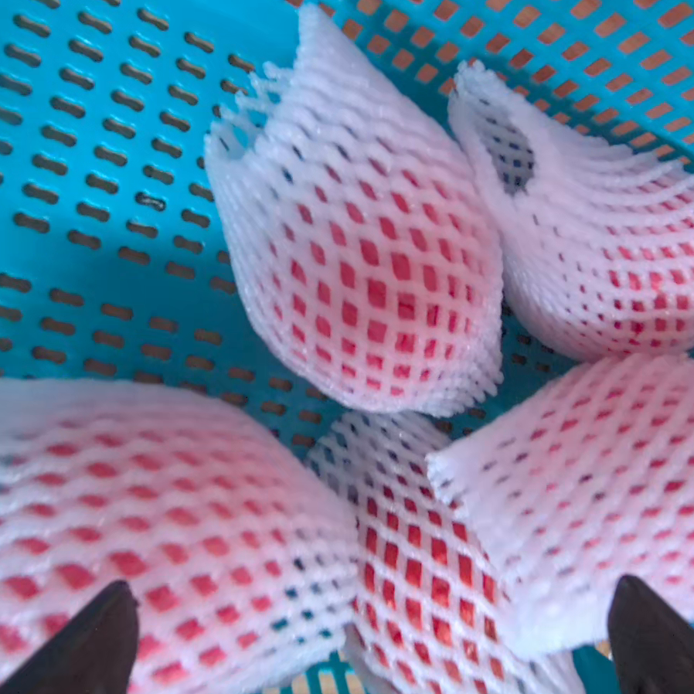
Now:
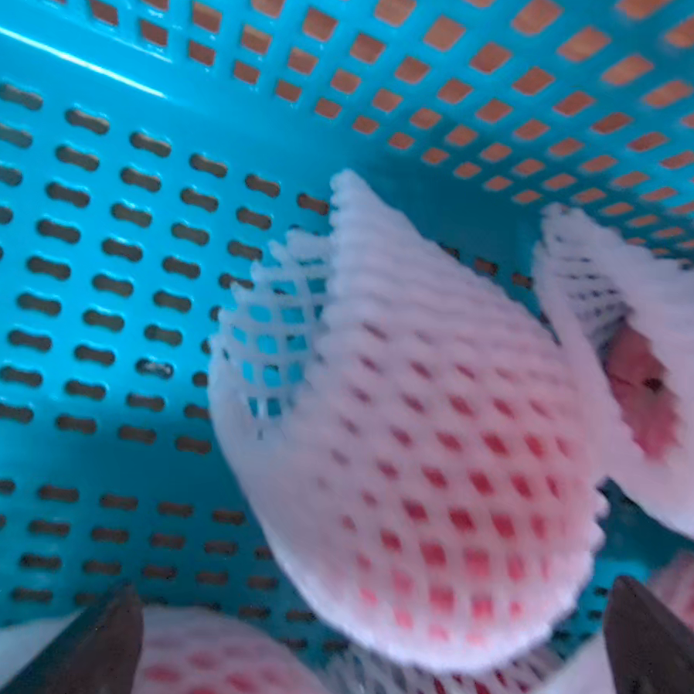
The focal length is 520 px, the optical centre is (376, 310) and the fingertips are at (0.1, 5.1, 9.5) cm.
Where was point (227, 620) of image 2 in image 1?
[209, 400]
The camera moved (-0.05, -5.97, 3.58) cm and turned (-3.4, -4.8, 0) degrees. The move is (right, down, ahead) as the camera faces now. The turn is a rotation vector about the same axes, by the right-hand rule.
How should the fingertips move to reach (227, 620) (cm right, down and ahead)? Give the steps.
In image 1: (209, 400)
Lens distortion: small
With the camera's turn undone = (209, 400) rotated by (3.4, 4.8, 0) degrees = (257, 367)
Shift in y = 367 - 620 = -253 px
Pixels from centre = 367 - 310 = 57 px
Depth = (focal length * move down - pixels from centre * move ahead) / shift = (520 * (-5.97) - 57 * 3.58) / (-253) = (-3104.4 - 204.06) / (-253) = -3308.46 / (-253) = 13.1 cm
Right of the camera: about -3.7 cm
Down from the camera: about 7.3 cm
From the fingertips = (right, down, depth) - fingertips = (-3.7, 7.3, 13.1) - (0.1, 5.1, 9.5) = (-3.8, 2.2, 3.6) cm
Is that point where the fingertips would close? no
